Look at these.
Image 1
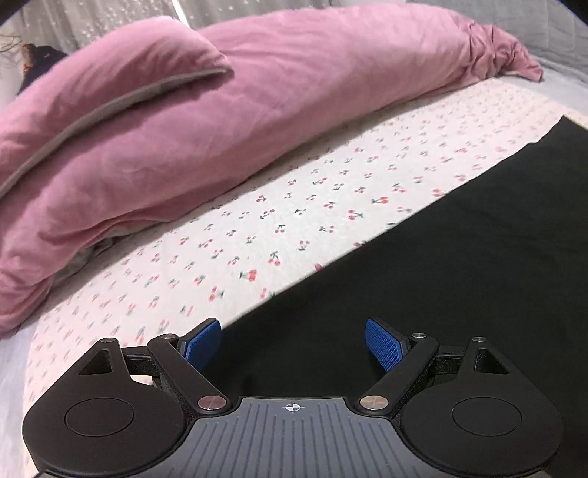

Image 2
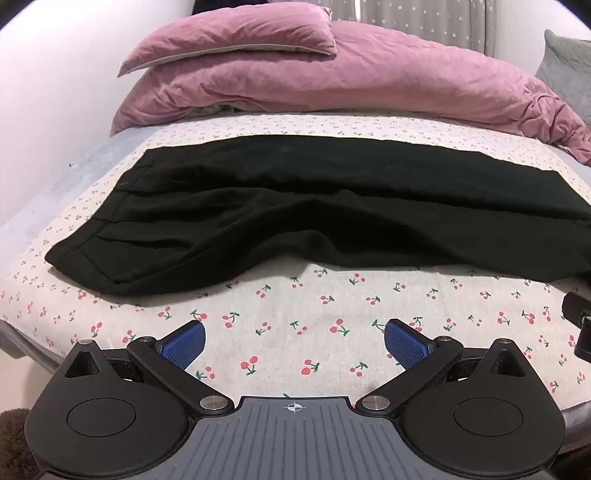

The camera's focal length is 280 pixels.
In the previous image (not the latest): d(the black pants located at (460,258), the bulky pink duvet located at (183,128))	33.9 cm.
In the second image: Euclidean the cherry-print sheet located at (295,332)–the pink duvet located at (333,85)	62.1 cm.
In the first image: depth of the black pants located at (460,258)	18.0 cm.
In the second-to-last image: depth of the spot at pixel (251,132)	33.9 cm.
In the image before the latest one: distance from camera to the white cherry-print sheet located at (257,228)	29.5 cm.
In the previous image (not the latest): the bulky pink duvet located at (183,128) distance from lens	31.7 cm.
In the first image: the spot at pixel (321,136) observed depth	43.4 cm.
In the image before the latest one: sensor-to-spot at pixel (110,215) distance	31.8 cm.
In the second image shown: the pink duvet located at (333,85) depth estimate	58.9 cm.
